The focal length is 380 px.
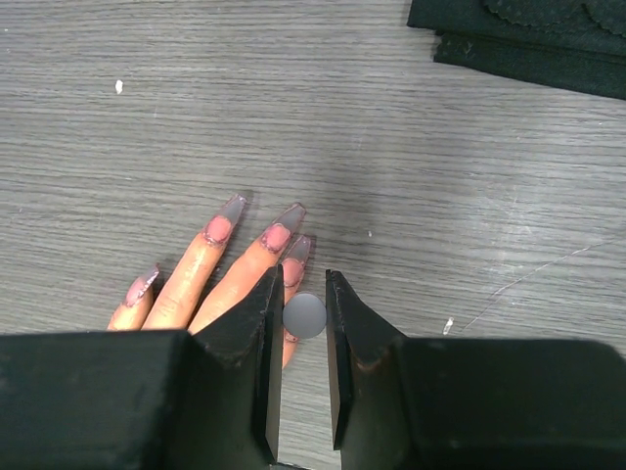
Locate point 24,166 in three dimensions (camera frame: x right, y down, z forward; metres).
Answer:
(-0.151, -0.035, 0.197)

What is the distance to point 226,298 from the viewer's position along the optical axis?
0.541 feet

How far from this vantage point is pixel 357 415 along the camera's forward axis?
5.8 cm

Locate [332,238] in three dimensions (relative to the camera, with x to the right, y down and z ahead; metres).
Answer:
(0.008, 0.002, 0.171)

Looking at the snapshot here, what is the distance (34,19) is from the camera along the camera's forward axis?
17.7cm

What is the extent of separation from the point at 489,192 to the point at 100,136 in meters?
0.179

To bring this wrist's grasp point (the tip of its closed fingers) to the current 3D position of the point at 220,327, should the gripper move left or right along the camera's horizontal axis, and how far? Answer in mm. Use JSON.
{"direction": "left", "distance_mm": 19}

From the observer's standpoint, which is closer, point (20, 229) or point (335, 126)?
point (335, 126)

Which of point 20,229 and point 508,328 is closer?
point 508,328

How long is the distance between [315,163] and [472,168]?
6.4 centimetres

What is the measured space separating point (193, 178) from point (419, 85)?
4.21 inches

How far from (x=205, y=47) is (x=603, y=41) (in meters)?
0.150

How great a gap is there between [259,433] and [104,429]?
0.046m

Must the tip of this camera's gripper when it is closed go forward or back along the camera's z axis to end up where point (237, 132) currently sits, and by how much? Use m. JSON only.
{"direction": "forward", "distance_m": 0.020}

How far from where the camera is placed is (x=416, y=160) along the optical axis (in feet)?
0.513

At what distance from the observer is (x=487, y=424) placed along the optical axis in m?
0.030

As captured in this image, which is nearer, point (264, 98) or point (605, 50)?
point (605, 50)

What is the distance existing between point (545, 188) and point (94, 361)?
0.162 metres

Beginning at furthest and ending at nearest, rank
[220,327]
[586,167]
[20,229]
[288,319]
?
[20,229] > [586,167] > [288,319] > [220,327]

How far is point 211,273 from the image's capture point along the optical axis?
185 millimetres

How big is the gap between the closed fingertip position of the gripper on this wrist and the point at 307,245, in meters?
0.024

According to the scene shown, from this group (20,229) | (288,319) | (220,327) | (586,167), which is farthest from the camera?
(20,229)

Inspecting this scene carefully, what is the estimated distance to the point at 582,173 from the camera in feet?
0.476

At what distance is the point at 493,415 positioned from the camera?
30 mm

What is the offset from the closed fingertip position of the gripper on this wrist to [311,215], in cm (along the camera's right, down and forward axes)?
(0.1, -2.6, 2.1)

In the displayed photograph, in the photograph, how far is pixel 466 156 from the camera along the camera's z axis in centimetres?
15.2

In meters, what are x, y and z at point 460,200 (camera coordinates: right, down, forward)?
(0.060, -0.014, 0.156)
